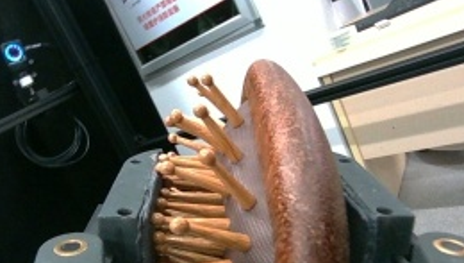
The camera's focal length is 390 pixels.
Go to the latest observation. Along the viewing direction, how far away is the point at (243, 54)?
It's roughly 1.45 m from the lens.
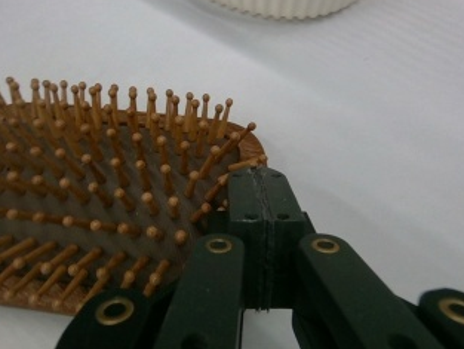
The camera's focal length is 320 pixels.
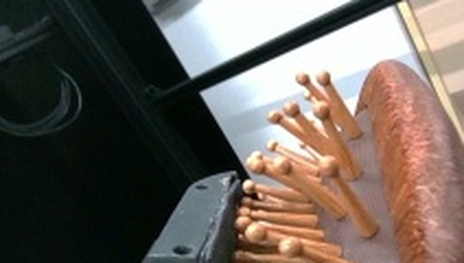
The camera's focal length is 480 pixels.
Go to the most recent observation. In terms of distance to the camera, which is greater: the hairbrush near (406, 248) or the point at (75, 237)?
Probably the point at (75, 237).
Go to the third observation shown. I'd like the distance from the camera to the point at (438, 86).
Maybe 1.28 m.
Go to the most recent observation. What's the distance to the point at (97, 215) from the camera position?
Estimated at 1.44 m.
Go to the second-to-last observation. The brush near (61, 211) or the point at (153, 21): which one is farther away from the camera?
Looks like the point at (153, 21).
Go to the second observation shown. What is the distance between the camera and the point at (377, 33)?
The point at (377, 33) sits about 0.19 m away.
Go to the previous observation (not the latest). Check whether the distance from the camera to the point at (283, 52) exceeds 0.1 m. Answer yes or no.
Yes.
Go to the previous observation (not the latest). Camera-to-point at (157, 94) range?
About 0.16 m.
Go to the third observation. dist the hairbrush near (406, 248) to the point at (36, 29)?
I'd say 1.46 m.
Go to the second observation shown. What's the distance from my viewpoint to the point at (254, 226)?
Roughly 0.07 m from the viewpoint.
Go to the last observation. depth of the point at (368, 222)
That's 0.08 m.
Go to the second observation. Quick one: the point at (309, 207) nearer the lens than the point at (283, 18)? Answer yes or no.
Yes.
